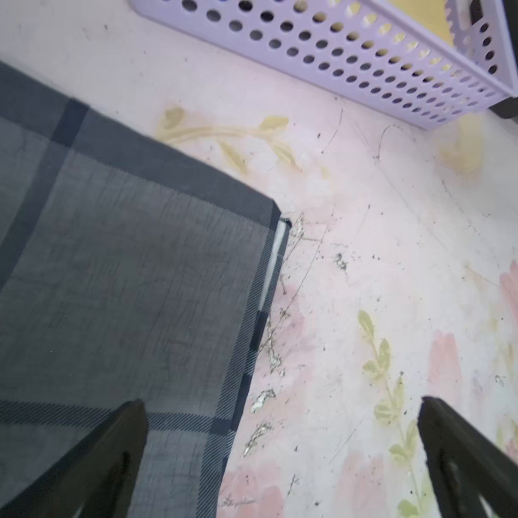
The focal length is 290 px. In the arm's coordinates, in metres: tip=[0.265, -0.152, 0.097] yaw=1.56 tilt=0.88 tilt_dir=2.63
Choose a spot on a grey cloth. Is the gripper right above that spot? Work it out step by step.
Grey cloth: pixel (70, 254)
Where the gripper would land: (215, 388)
Offset right in the picture ≈ -0.073 m
Offset up in the picture ≈ 0.058 m
Picture right, in the arm's axes = (cos(yaw), sin(yaw)) = (cos(1.56), sin(1.56)) = (0.011, 1.000)
Picture up, in the arm's axes = (-sin(yaw), cos(yaw)) = (-1.000, 0.011)
Move = offset right * picture right + offset up * picture up = -0.073 * (0.011, 1.000) + 0.058 * (-1.000, 0.011) = (-0.059, -0.072) m
Goal = tip + move = (0.265, -0.152) + (-0.059, -0.072) = (0.206, -0.224) m
Distance to move = sqrt((-0.059)^2 + (-0.072)^2) = 0.093 m
Lined up (within 0.02 m)? 0.093 >= 0.02, so no
